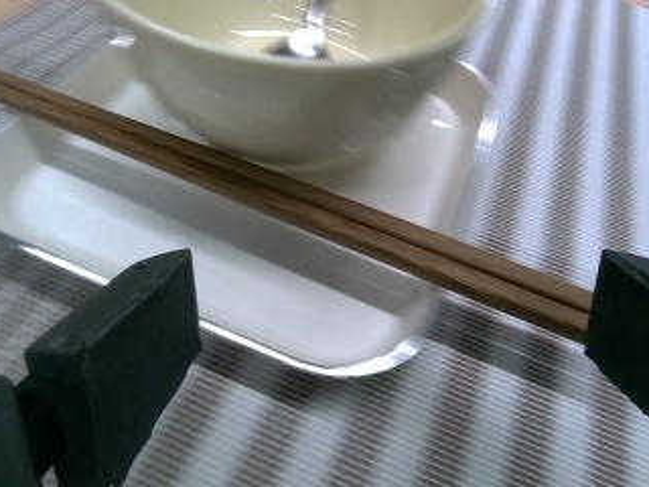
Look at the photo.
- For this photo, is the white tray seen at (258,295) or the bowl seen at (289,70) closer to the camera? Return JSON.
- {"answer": "bowl"}
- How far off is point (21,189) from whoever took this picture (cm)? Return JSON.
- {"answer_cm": 15.3}
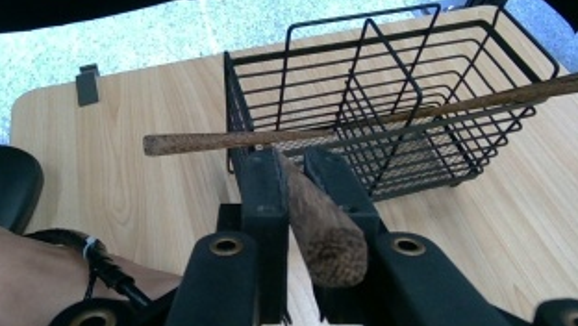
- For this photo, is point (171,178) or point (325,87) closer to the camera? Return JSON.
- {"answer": "point (171,178)"}
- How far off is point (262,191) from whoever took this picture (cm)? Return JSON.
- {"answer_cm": 8.9}
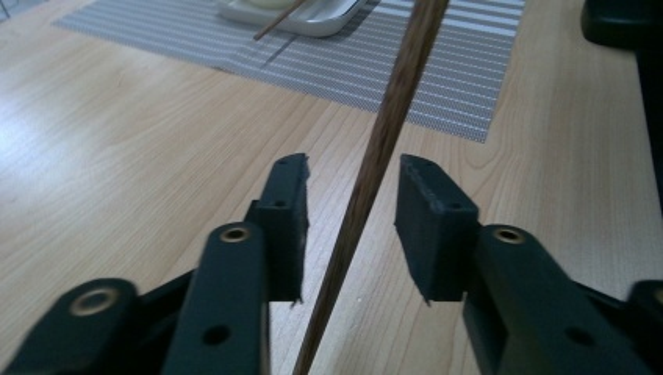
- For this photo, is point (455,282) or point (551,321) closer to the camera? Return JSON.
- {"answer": "point (551,321)"}
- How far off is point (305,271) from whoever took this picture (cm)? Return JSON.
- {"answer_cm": 17.4}
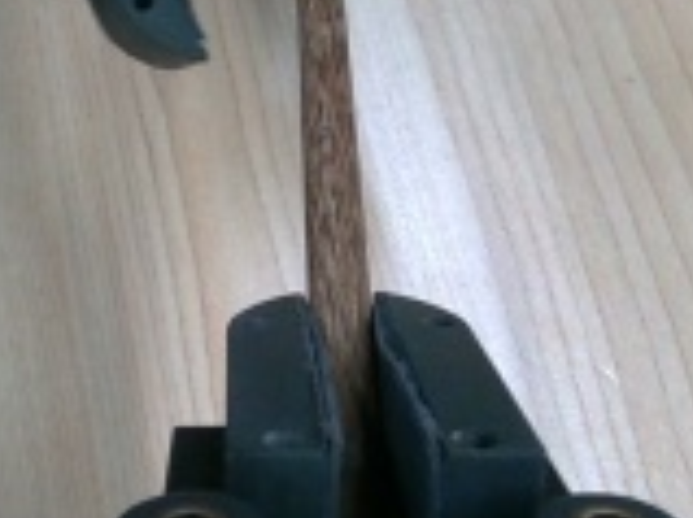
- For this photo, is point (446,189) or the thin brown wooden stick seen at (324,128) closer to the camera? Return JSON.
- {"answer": "thin brown wooden stick seen at (324,128)"}
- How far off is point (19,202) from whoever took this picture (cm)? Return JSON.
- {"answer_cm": 21.0}
